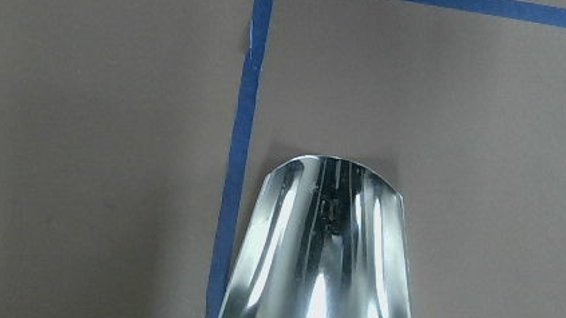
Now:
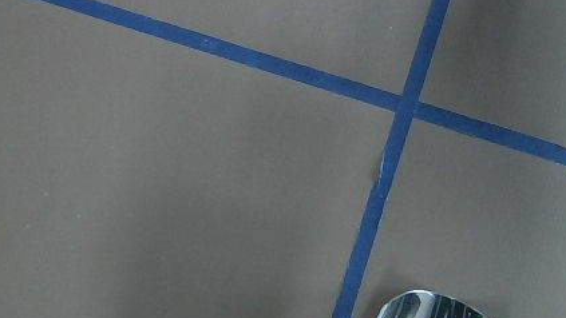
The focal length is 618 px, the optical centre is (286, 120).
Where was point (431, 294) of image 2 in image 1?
[316, 158]
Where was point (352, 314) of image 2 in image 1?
[242, 191]
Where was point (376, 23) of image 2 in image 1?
out of view
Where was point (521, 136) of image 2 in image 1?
out of view
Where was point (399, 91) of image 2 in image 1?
out of view
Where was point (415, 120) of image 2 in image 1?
out of view
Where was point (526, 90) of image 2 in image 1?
out of view
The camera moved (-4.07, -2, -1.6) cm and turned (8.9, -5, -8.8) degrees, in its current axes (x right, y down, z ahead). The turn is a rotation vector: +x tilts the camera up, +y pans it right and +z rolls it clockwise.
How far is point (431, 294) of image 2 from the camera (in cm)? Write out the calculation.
Match in image 1: (316, 158)
Lens distortion: small
Without the rotation = (316, 158) rotated by (-8.9, 5, 8.8) degrees = (358, 265)
Shift in x = 358 − 431 = -73 px
Pixels from centre = 358 − 286 = 72 px
Depth = (focal length × move right − pixels from centre × move ahead) / shift = (618 × (-4.07) − 72 × (-1.6)) / (-73) = (-2515.26 − (-115.2)) / (-73) = -2400.06 / (-73) = 32.9 cm
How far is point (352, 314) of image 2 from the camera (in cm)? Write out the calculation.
Match in image 1: (242, 191)
Lens distortion: small
Without the rotation = (242, 191) rotated by (-8.9, 5, 8.8) degrees = (277, 286)
Shift in x = 277 − 352 = -75 px
Pixels from centre = 277 − 286 = -9 px
Depth = (focal length × move right − pixels from centre × move ahead) / shift = (618 × (-4.07) − (-9) × (-1.6)) / (-75) = (-2515.26 − 14.4) / (-75) = -2529.66 / (-75) = 33.7 cm
